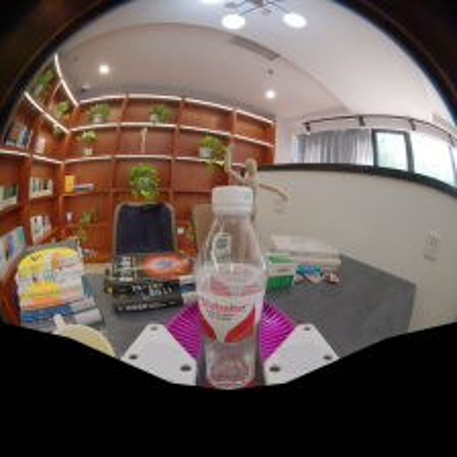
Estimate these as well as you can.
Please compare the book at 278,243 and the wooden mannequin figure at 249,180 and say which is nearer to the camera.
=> the wooden mannequin figure
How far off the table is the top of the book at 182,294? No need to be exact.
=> 3cm
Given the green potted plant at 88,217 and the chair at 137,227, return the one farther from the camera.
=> the green potted plant
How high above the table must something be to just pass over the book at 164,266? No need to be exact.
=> 5cm
